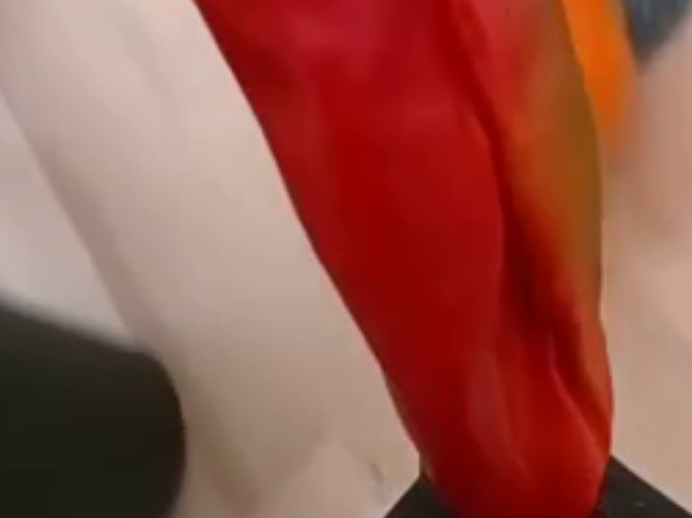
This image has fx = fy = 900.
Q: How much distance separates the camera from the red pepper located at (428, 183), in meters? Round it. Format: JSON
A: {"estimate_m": 0.07}
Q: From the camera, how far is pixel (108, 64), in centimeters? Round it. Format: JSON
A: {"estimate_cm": 36}
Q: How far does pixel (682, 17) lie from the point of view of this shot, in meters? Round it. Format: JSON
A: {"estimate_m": 0.21}
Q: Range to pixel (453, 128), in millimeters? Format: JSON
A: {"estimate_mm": 71}
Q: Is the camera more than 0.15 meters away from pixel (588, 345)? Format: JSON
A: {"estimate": false}
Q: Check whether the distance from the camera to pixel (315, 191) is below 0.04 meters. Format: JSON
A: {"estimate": false}
